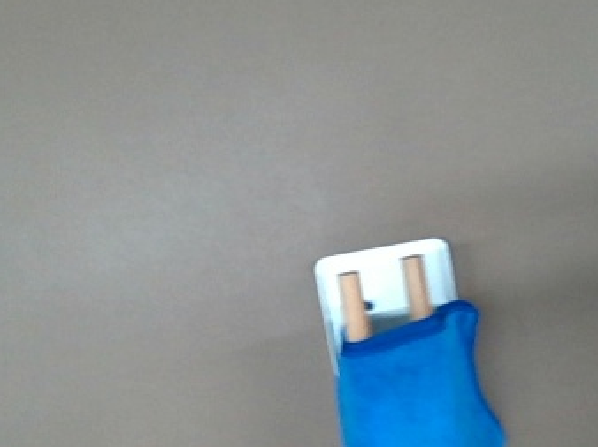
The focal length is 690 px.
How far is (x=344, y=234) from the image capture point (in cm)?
56.0

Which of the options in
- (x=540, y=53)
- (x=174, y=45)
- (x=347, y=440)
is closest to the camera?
(x=347, y=440)

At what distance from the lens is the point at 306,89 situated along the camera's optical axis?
56.2 cm

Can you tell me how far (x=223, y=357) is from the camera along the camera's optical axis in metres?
0.578

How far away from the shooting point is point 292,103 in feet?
1.850

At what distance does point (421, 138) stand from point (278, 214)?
0.427ft

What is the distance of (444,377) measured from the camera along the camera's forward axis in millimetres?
442

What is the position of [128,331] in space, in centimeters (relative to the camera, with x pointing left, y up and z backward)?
(14.6, -9.3, -58.9)

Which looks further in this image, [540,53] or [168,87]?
[168,87]

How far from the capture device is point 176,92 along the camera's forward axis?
1.893 feet

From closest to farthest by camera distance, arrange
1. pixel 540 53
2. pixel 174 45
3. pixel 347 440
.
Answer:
pixel 347 440 < pixel 540 53 < pixel 174 45

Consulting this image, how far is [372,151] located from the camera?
0.556 m

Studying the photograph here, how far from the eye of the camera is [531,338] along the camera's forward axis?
21.33 inches

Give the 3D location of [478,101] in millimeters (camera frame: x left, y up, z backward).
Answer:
(-141, 95, -543)

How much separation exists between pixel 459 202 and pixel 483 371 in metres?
0.141

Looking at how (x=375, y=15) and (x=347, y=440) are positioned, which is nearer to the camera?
(x=347, y=440)

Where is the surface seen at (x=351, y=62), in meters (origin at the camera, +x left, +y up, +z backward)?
(-0.042, 0.125, -0.556)

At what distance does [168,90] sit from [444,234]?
0.251m

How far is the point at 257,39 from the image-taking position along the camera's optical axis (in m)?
0.566

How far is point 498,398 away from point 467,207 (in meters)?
0.159

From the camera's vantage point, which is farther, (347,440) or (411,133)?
(411,133)

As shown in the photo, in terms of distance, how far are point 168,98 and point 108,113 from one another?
0.052 m

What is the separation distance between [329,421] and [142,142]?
11.02 inches
